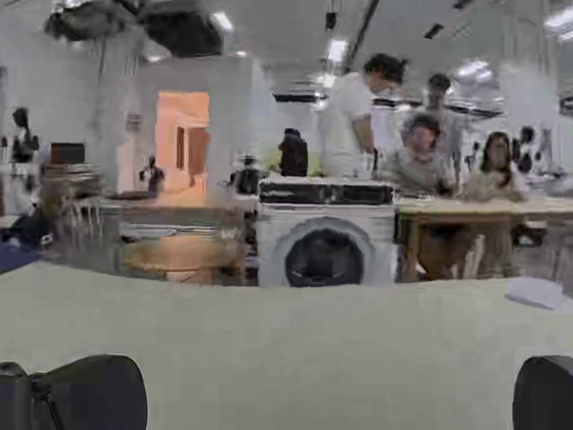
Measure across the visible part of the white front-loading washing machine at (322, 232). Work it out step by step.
Real size ≈ 58.4 cm
Endpoints: (256, 232), (394, 232)
Size in the image = 394 - 256 = 138 px
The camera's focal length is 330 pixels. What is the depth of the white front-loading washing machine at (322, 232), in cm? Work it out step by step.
Distance from the camera = focal length * real size / size in the image = 330 * 58.4 / 138 = 139.7 cm
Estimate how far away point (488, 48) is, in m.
6.584
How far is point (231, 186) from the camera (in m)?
2.720
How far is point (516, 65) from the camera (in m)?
5.495
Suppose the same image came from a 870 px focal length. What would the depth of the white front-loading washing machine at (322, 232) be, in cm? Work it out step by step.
Distance from the camera = focal length * real size / size in the image = 870 * 58.4 / 138 = 368.2 cm
